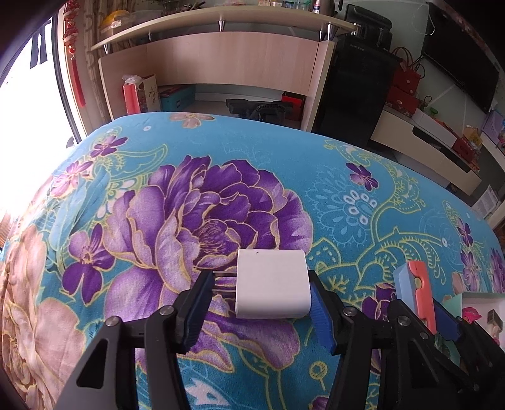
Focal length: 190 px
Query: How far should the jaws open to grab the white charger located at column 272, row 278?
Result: I'd estimate 41 millimeters.
